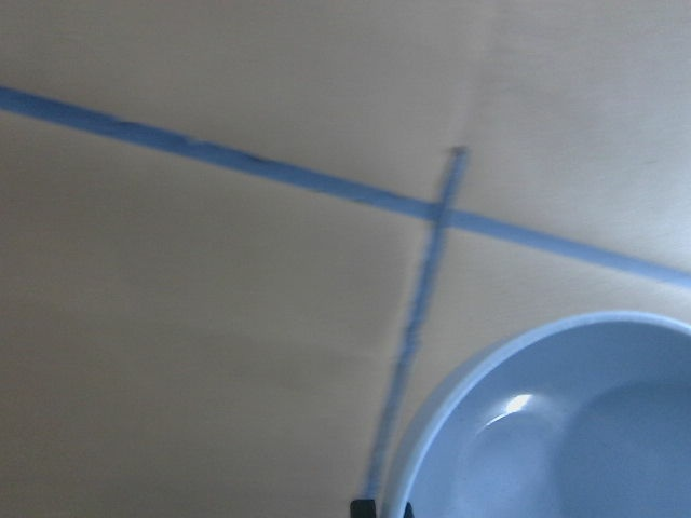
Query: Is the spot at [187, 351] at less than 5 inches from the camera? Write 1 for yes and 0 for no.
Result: 0
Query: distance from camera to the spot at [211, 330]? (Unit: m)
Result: The depth is 0.236 metres.
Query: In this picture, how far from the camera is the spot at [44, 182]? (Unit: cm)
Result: About 21.3 centimetres from the camera.
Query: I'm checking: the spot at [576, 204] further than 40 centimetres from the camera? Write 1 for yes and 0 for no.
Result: 0
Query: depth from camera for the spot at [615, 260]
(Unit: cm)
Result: 30.2 centimetres from the camera.
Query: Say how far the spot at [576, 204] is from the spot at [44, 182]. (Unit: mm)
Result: That's roughly 273 millimetres.
